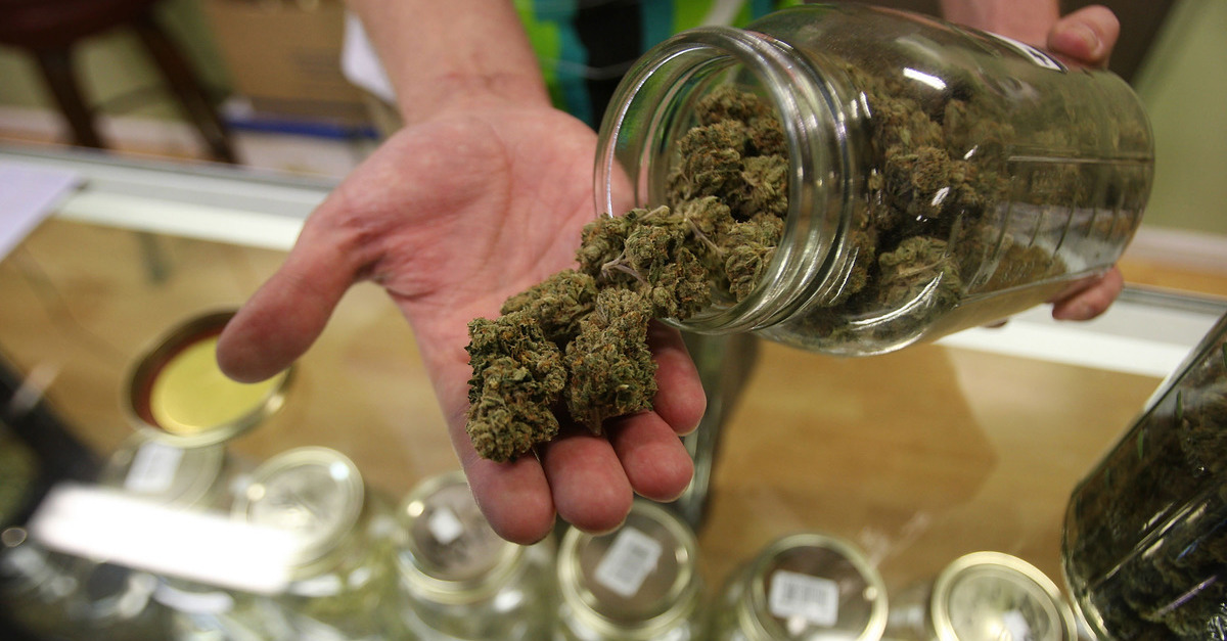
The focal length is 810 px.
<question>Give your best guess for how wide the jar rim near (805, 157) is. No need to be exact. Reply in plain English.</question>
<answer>The jar rim near (805, 157) is roughly 0.08 m across.</answer>
